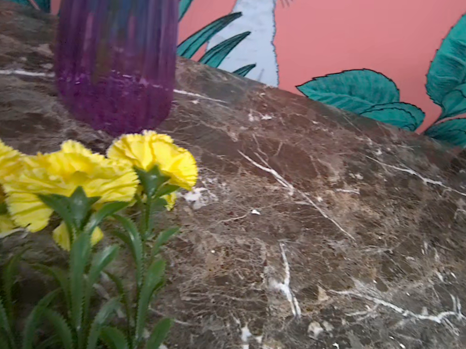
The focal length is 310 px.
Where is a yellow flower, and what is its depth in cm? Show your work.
Pixel: (148, 149)
Edge pixels: (151, 168), (164, 134)
Size in pixels = sqrt((164 - 151)^2 + (168 - 134)^2) = 36 px
Actual size: about 2.7 cm
Depth = focal length * actual size / size in pixels = 310 * 2.7 / 36 = 23.2 cm
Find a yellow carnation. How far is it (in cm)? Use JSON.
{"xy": [62, 170], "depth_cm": 18.7}
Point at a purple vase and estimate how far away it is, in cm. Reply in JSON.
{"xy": [117, 16], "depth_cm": 23.5}
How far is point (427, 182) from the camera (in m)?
0.552
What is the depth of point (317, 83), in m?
0.572
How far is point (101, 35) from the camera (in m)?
0.239
